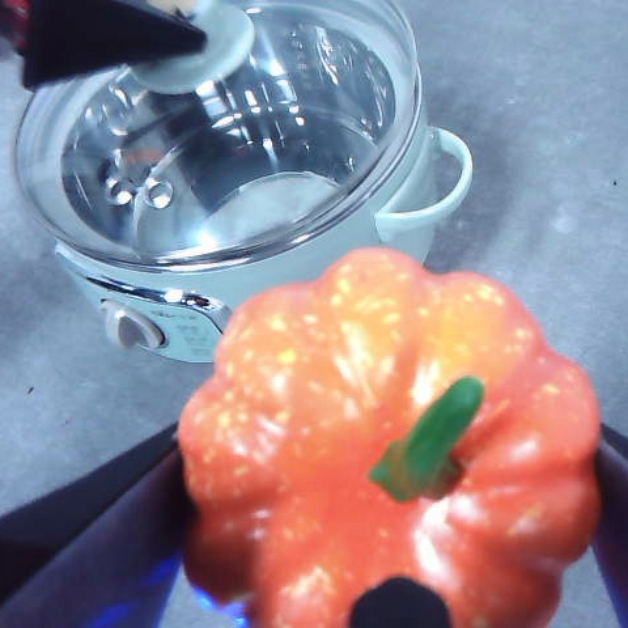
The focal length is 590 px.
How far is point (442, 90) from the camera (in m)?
0.546
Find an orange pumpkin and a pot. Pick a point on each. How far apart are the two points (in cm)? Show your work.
Orange pumpkin: at (393, 458), depth ~ 8.3 cm
Pot: at (289, 250), depth ~ 30.0 cm
Gap across the image ~ 7.3 cm
Depth gap = 30.0 - 8.3 = 21.7 cm
Straight-line distance = sqrt(gap across the image**2 + depth gap**2) = sqrt(7.3**2 + 21.7**2) = 22.9 cm
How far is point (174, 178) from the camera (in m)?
0.458
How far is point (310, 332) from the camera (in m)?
0.094
